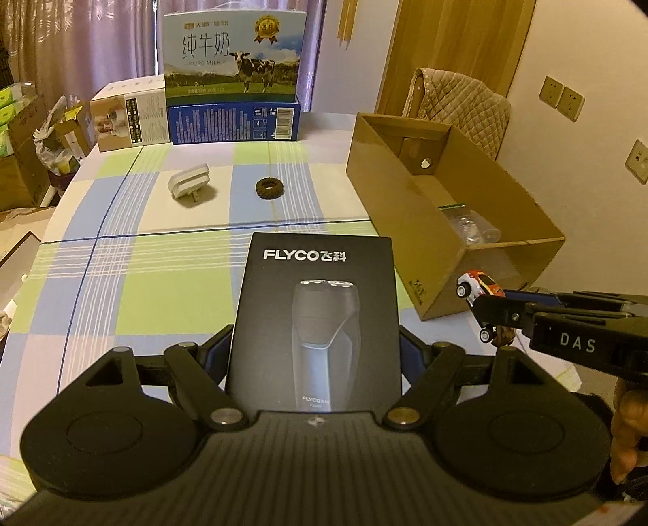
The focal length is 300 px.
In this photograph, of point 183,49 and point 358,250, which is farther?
point 183,49

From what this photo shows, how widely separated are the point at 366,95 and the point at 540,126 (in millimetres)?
599

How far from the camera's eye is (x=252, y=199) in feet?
1.585

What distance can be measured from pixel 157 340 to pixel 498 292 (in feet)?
1.101

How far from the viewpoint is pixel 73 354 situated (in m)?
0.257

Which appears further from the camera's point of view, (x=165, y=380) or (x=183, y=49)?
(x=183, y=49)

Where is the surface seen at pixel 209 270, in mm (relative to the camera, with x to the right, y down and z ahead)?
(-139, 17, 377)

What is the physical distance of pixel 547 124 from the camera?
0.686 m

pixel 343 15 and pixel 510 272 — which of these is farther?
pixel 343 15

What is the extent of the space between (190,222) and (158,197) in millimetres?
96

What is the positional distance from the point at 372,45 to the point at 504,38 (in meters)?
0.460

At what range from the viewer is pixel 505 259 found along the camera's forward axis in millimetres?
299

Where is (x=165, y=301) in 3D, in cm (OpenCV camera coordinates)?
(-18.4, 5.4, 33.4)

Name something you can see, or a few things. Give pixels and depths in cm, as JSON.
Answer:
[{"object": "table", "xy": [122, 259], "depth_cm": 36.4}, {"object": "white carton", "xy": [130, 119], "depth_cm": 50.9}, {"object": "dark toy tyre", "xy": [269, 188], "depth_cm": 48.6}, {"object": "black FLYCO shaver box", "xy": [316, 320], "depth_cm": 13.5}, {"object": "blue milk carton case", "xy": [233, 77], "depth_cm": 50.4}, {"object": "white plug adapter", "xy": [189, 186], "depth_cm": 42.5}]

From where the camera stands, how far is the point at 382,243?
0.521 feet

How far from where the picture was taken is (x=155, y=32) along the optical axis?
3.347 feet

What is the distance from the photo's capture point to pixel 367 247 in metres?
0.157

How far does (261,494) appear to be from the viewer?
3.9 centimetres
